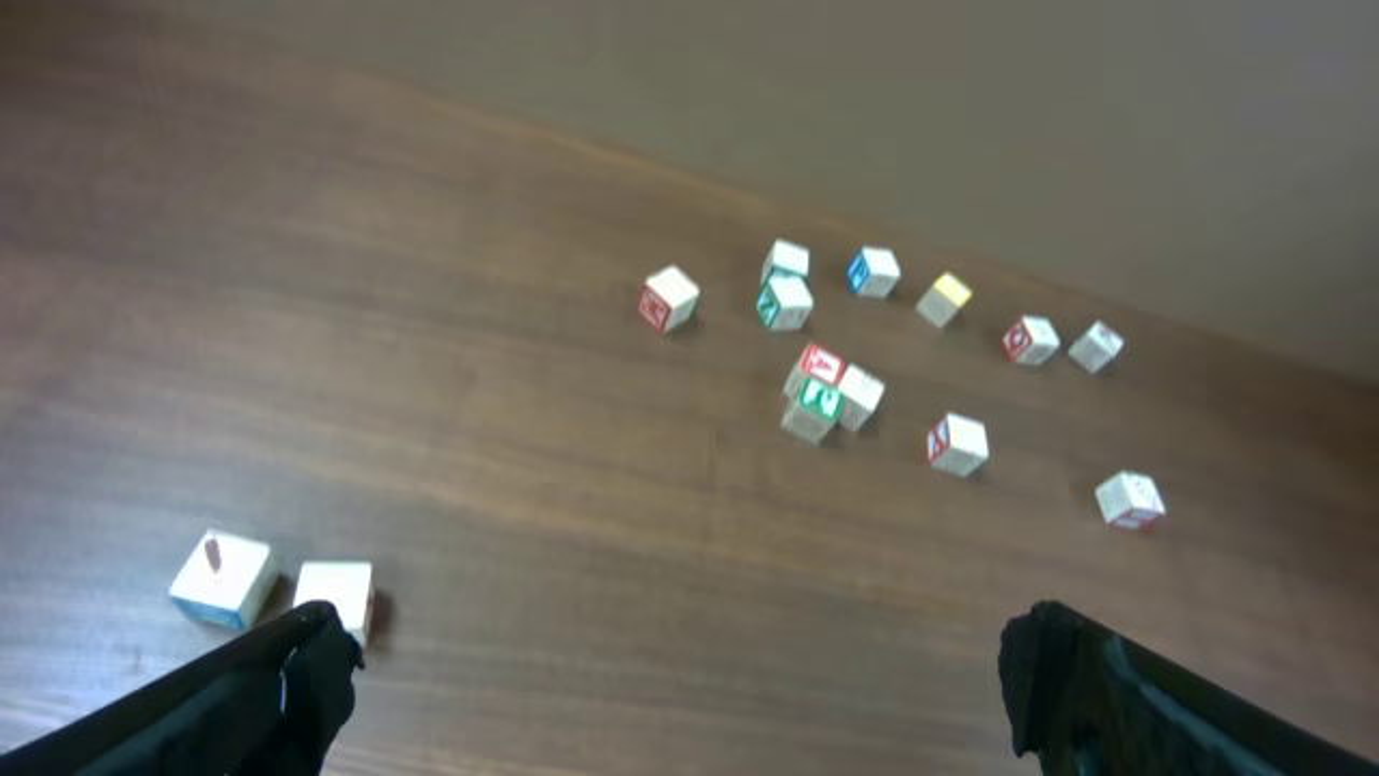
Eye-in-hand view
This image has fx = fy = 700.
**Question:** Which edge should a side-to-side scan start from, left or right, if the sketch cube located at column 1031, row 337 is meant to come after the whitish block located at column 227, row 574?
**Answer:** Left

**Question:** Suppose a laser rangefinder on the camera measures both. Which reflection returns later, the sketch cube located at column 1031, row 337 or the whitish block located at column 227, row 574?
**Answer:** The sketch cube

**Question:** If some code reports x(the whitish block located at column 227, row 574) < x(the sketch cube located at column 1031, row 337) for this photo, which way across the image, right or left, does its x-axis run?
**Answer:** Right

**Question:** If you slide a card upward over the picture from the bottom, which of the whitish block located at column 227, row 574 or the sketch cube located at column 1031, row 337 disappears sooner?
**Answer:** The whitish block

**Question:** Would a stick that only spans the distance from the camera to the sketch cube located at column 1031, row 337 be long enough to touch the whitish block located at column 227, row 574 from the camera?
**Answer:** Yes

